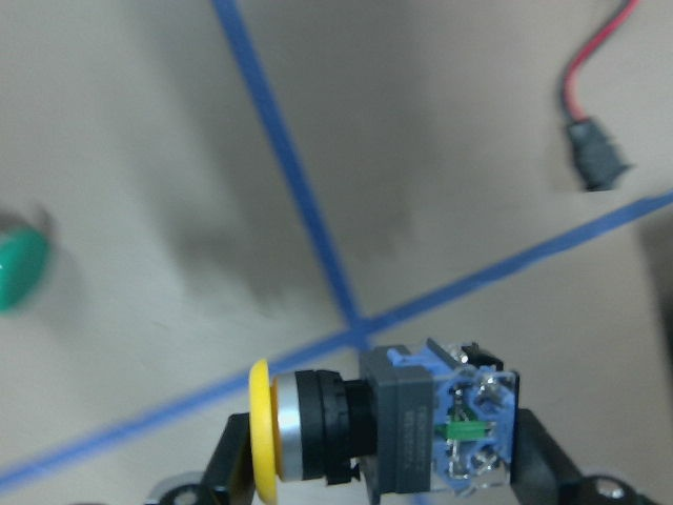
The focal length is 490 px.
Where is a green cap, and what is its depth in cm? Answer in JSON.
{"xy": [24, 246], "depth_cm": 21.5}
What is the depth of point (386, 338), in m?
0.261
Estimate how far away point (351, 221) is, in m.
0.247
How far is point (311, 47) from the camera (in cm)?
22.9
